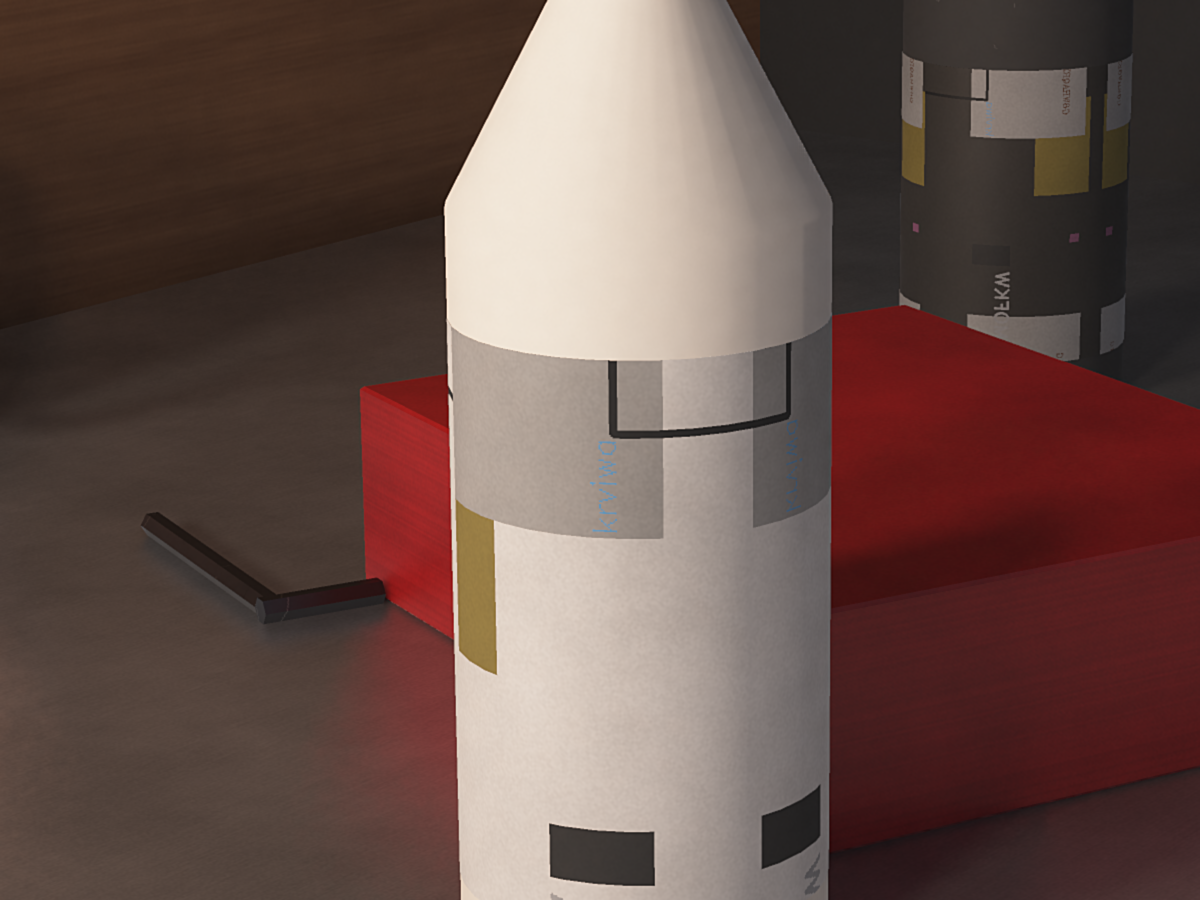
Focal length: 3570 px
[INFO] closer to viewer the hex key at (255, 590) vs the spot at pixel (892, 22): the hex key at (255, 590)
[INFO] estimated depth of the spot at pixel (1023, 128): 988 mm
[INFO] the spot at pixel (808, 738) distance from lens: 634 mm
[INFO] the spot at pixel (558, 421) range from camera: 603 mm
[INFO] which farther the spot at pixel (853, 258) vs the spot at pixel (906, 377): the spot at pixel (853, 258)
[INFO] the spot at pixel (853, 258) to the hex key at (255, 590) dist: 405 mm
